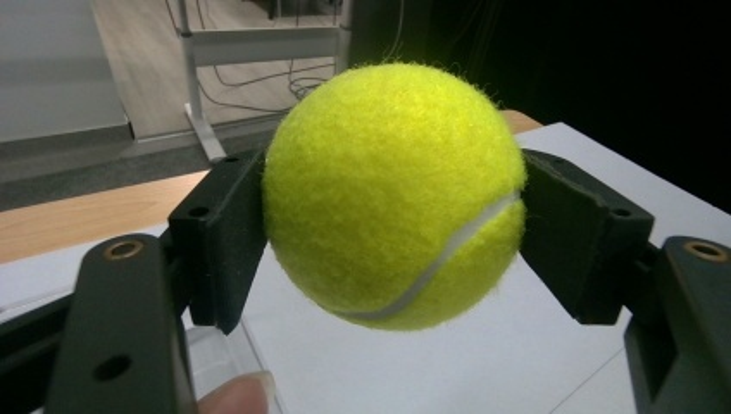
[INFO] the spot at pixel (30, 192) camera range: 130.1cm
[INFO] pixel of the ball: (392, 195)
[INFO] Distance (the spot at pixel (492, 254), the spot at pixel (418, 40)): 194.1cm
